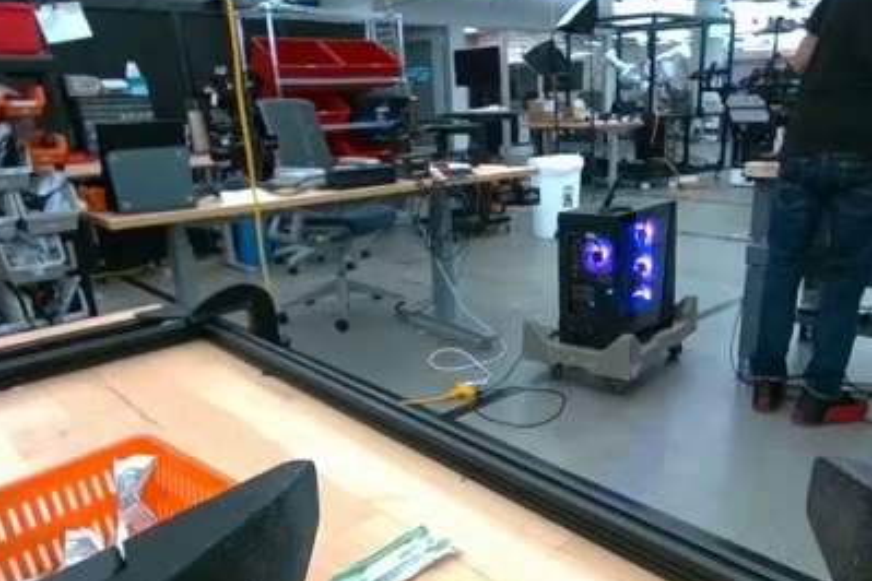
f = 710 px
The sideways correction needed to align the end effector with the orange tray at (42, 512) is 25.2 cm left.
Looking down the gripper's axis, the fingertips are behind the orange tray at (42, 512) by 22.6 cm.
